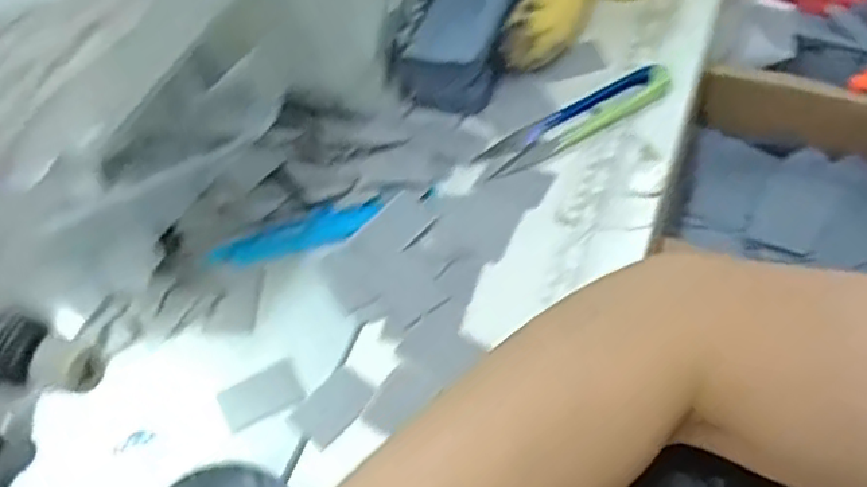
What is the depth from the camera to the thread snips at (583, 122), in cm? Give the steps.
Edge pixels: (487, 168), (669, 75)
Real size parallel to the image plane ≈ 11.4 cm
Size in pixels = √((669 - 487)² + (168 - 75)²) = 204 px
Focal length ≈ 820 px
Distance from the camera = focal length · real size / size in pixels = 820 · 11.4 / 204 = 45.8 cm
